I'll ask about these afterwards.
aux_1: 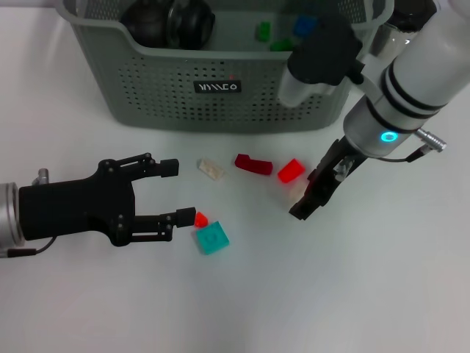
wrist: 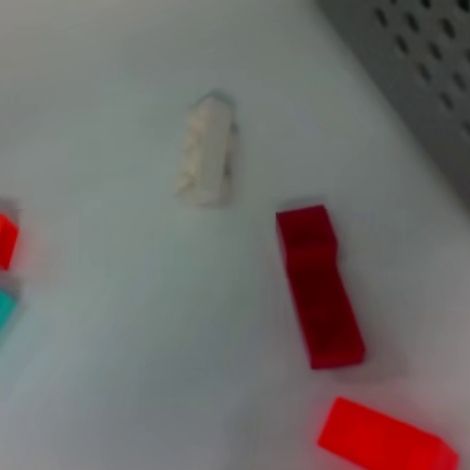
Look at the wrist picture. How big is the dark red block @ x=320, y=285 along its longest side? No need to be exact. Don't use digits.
two inches
